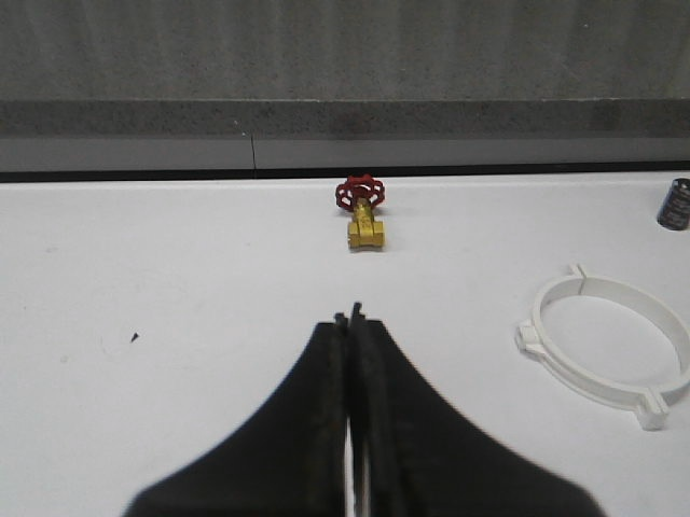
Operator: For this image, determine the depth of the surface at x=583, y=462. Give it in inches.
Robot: 13.8 in.
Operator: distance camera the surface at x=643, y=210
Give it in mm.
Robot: 585 mm.
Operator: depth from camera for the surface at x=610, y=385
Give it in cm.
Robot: 38.1 cm.
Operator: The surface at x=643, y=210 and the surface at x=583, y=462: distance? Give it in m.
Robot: 0.339 m.
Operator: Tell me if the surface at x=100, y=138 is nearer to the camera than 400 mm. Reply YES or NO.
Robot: NO.
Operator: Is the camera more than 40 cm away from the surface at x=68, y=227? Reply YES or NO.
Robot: YES.
